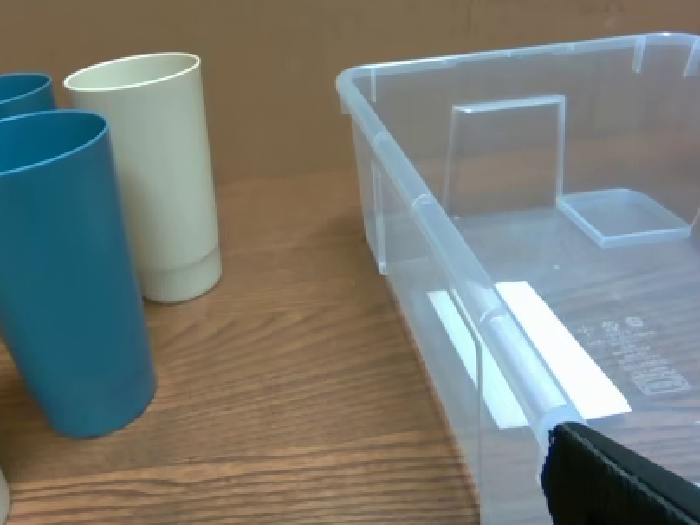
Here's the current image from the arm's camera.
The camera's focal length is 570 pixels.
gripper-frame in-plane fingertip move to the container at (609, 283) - 23.0 centimetres right, 12.2 centimetres down.
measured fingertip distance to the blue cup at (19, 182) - 18.2 centimetres.
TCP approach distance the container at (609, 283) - 26.2 centimetres.
